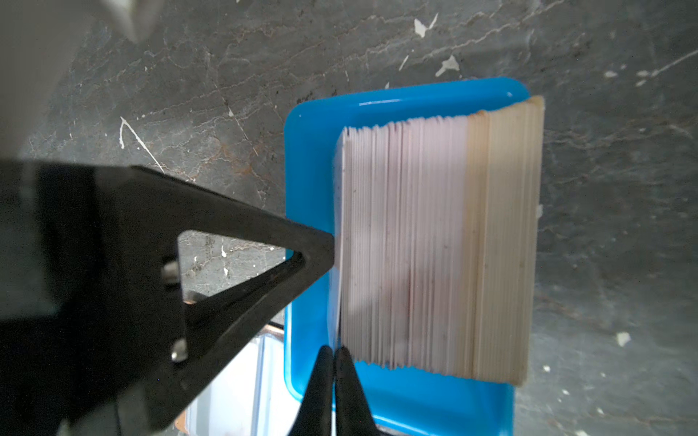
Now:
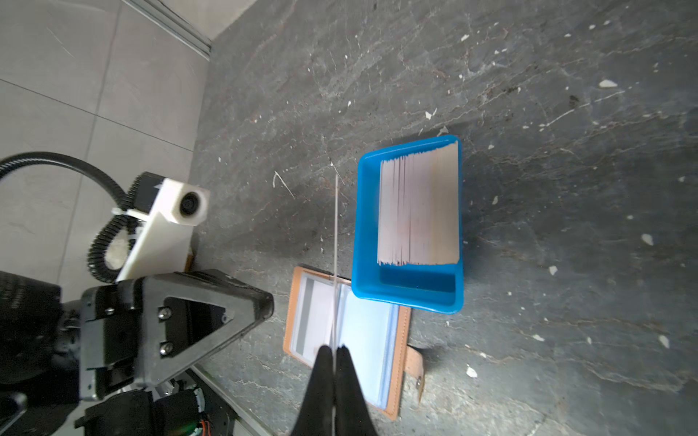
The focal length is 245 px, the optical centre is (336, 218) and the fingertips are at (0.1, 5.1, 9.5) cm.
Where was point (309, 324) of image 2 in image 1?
[215, 399]
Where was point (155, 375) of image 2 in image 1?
out of view
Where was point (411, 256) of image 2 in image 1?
[412, 359]
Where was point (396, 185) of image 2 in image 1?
[381, 190]
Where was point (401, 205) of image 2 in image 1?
[393, 240]
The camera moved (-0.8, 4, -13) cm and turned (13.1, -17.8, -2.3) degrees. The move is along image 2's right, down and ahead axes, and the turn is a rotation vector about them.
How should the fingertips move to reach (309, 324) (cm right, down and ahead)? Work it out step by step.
In image 1: (215, 399)
Lens distortion: small
Corrected for the turn = (215, 399) rotated by (-13.1, 17.8, 2.3) degrees = (276, 470)
Disparity in y = 470 - 324 = 146 px
Pixels from centre = 470 - 218 = 252 px
Depth = (focal length * move down - pixels from centre * move ahead) / disparity = (245 * 4 - 252 * (-13)) / 146 = (980 - (-3276)) / 146 = 4256 / 146 = 29.2 cm
Right of the camera ~ -3.1 cm
Down from the camera ~ 11.8 cm
From the fingertips = (right, down, depth) - fingertips = (-3.1, 11.8, 29.2) - (0.1, 5.1, 9.5) = (-3.2, 6.7, 19.7) cm
Between the fingers? no
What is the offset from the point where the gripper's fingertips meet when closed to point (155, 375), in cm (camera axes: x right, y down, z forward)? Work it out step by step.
In image 1: out of view, so can't triangulate
Depth ~ 15.8 cm
Right of the camera ~ -11.7 cm
Down from the camera ~ 9.5 cm
From the fingertips = (right, down, depth) - fingertips = (-11.7, 9.5, 15.8) - (0.1, 5.1, 9.5) = (-11.8, 4.4, 6.3) cm
Between the fingers? no
